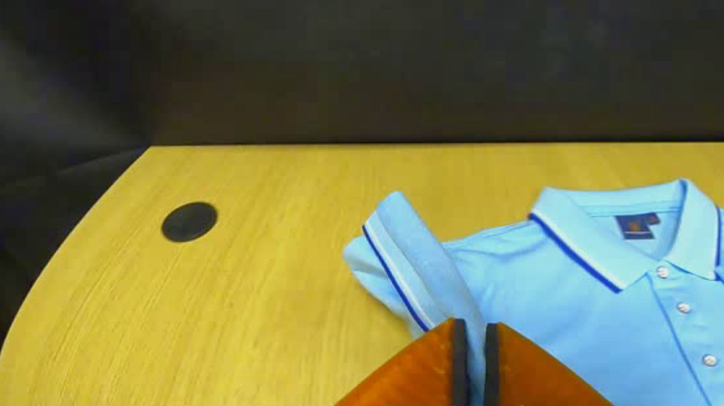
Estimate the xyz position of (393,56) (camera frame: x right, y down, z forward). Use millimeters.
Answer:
(23, -142, 338)

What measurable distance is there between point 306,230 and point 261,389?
143 millimetres

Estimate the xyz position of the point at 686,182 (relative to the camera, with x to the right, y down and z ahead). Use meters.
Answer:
(0.274, -0.014, 0.277)

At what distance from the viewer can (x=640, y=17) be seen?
0.882 feet

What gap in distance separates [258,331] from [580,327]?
0.631 feet

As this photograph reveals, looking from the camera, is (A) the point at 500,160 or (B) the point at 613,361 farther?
(A) the point at 500,160

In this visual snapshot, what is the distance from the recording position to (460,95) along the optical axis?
1.168 ft

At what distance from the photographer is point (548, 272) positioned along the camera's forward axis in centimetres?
25.1

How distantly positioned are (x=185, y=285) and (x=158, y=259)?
0.044 meters

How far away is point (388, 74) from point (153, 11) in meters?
0.250

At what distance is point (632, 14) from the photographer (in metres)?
0.270

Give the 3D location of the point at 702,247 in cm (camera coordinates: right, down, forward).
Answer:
(24.0, 4.5, 22.6)

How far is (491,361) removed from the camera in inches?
4.54

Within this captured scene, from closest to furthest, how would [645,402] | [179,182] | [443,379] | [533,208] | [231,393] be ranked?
[443,379]
[645,402]
[231,393]
[533,208]
[179,182]

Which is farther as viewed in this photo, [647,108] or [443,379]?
[647,108]

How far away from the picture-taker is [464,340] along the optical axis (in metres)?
0.130

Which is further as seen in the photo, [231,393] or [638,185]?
[638,185]

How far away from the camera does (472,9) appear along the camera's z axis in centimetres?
29.8

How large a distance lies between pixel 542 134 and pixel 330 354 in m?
0.300

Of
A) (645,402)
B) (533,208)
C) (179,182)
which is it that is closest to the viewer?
(645,402)

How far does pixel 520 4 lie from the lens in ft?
0.940

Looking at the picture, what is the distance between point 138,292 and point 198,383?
3.91 inches

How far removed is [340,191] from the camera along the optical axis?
0.356 m
